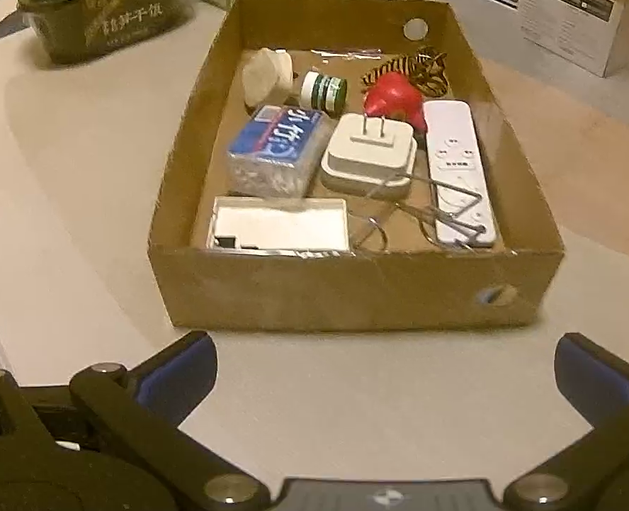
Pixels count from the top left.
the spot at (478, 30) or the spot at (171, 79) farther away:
The spot at (478, 30).
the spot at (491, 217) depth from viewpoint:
33.4 centimeters.
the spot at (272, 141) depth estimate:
34.6 centimeters.
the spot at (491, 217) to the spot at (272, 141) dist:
15.5 centimeters.
